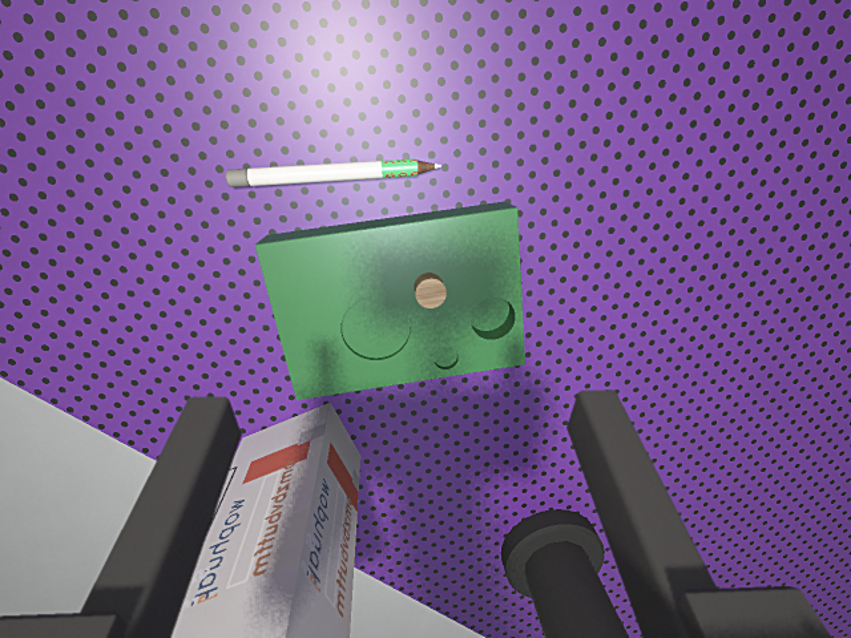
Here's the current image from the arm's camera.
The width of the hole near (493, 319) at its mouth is 2.9 cm.
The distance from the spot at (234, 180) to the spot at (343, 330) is 11.1 cm.
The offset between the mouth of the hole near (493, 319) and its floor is 1.5 cm.
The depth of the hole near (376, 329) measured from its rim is 0.4 cm.
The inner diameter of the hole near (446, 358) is 1.6 cm.
